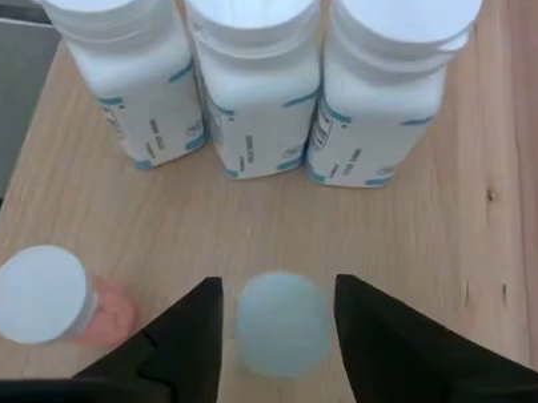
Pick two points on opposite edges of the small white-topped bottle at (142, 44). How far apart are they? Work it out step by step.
Physical size ≈ 3.6 cm
Edge pixels: (85, 80), (181, 21)
Size in the image = √((181 - 85)² + (80 - 21)²) = 113 px
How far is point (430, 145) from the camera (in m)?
0.192
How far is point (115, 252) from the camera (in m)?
0.179
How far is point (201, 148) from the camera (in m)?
0.194
